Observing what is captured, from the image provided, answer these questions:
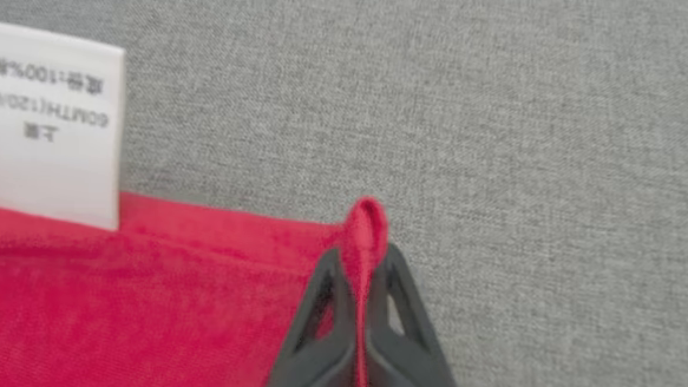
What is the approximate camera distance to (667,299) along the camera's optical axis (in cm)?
13.1

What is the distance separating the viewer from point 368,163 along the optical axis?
0.146 m

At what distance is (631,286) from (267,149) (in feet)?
0.305

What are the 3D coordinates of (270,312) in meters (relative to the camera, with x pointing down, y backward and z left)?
(0.025, -0.120, 0.015)

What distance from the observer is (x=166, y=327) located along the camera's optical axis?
0.121 metres

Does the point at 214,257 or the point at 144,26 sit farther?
the point at 144,26

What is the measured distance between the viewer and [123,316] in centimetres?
12.2

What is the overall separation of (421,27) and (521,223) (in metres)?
0.070

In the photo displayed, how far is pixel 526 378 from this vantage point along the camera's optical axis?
12.0cm

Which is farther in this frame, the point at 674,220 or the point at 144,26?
the point at 144,26

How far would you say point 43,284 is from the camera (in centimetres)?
12.3

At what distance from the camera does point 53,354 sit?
11.8 centimetres

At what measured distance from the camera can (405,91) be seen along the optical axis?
0.161 m

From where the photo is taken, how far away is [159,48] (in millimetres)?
164

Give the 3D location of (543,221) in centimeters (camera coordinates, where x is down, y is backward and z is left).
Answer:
(0.7, -14.0, -4.8)

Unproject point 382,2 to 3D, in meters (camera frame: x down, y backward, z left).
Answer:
(-0.059, -0.181, -0.012)

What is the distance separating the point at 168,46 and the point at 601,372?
13.8 cm

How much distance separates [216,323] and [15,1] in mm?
120

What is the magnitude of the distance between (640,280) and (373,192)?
2.58 inches
